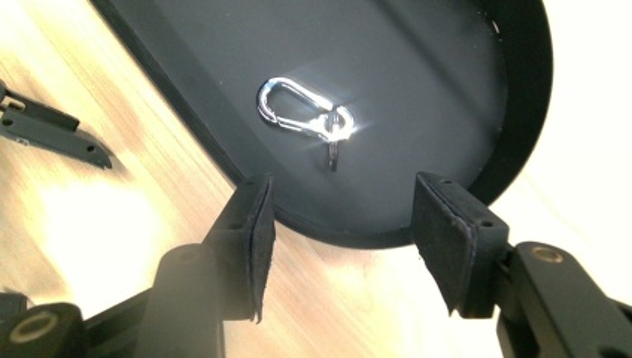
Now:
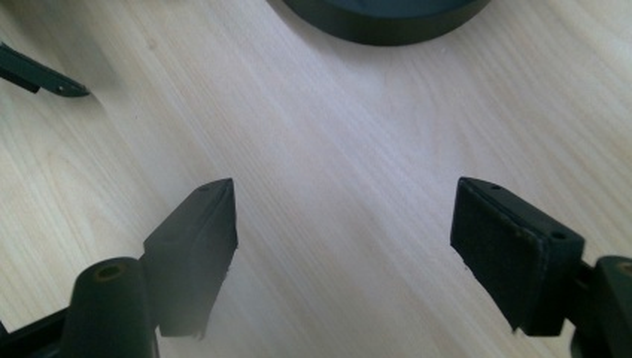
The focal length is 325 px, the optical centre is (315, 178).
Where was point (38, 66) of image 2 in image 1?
moved
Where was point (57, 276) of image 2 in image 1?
out of view
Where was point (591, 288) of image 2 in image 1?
on the gripper
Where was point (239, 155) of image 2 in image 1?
out of view
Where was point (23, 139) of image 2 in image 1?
out of view
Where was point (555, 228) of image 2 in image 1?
on the gripper
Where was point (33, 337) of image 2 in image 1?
on the gripper
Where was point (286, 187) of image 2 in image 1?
out of view
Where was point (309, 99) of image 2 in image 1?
[282, 296]
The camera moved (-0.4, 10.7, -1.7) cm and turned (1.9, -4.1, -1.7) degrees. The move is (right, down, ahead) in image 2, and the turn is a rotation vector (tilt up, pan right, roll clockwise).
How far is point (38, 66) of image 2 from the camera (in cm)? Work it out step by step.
In image 1: it moved, so can't triangulate
Depth by eye ~ 15.1 cm
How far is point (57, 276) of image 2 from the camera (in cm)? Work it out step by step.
In image 1: out of view, so can't triangulate
Depth by eye ~ 17.4 cm
